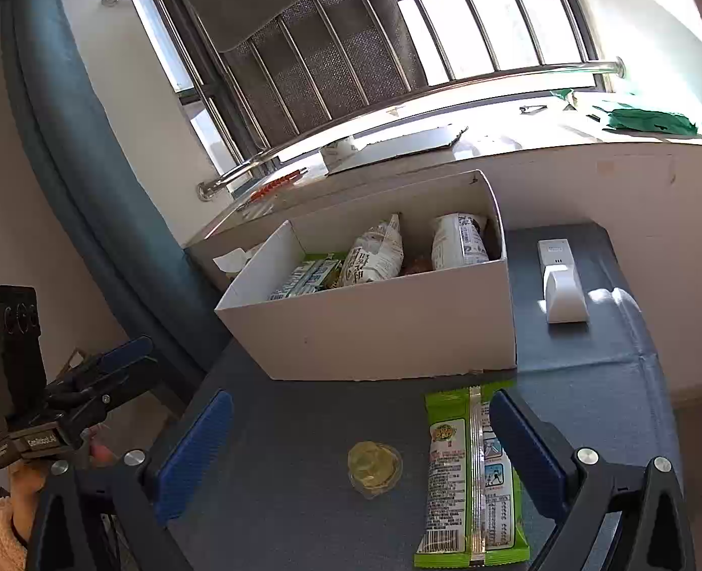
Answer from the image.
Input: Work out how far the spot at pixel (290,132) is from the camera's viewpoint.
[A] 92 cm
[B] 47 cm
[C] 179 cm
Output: [A] 92 cm
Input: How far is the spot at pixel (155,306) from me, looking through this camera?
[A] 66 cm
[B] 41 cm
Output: [A] 66 cm
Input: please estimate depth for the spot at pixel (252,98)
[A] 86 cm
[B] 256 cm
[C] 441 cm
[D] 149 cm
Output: [A] 86 cm
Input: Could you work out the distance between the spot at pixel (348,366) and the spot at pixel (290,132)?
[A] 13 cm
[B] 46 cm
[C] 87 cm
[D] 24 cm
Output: [C] 87 cm
